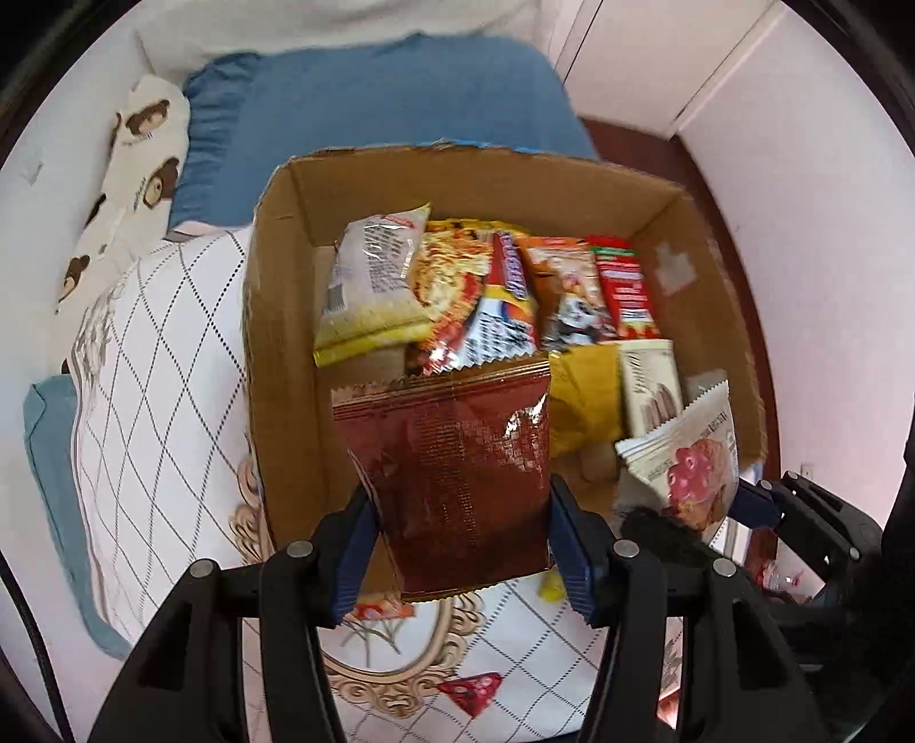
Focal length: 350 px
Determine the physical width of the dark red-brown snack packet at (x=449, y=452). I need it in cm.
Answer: 5.5 centimetres
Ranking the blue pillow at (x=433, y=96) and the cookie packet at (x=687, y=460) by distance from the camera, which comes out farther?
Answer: the blue pillow
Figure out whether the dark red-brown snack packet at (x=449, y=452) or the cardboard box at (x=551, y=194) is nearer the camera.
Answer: the dark red-brown snack packet
